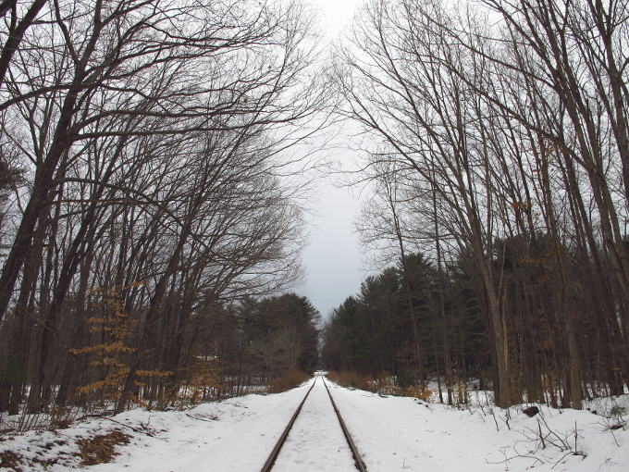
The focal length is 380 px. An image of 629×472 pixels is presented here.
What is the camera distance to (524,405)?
7.56 meters

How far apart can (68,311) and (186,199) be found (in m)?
4.18

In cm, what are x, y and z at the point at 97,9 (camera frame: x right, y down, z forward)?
(-293, -305, 508)

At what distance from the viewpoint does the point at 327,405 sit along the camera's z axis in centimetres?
1505

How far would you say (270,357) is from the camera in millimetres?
39188

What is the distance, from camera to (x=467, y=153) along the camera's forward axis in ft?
28.9

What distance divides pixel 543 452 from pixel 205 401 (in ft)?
41.4

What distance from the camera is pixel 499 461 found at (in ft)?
18.3

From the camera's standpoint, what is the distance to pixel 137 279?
10.3 metres

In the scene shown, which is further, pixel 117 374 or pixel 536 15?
pixel 117 374

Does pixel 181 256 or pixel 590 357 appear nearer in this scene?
pixel 181 256

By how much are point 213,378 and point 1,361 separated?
298 inches

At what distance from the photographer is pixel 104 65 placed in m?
4.62

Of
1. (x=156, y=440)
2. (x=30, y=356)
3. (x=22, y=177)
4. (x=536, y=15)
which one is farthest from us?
(x=30, y=356)

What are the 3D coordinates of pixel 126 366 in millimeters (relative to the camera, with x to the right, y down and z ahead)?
(-4660, 3218, 9328)

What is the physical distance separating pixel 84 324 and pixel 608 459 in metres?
10.5

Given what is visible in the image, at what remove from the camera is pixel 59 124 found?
19.1ft

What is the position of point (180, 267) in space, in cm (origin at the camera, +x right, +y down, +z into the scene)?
(-348, 83, 980)

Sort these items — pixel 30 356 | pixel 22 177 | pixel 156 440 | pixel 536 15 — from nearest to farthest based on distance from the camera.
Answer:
1. pixel 536 15
2. pixel 156 440
3. pixel 22 177
4. pixel 30 356

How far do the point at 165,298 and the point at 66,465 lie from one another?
354 inches

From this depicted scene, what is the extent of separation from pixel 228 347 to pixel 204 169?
22.0 m

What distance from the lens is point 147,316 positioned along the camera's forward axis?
10.1 m

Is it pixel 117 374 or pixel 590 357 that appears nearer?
pixel 117 374
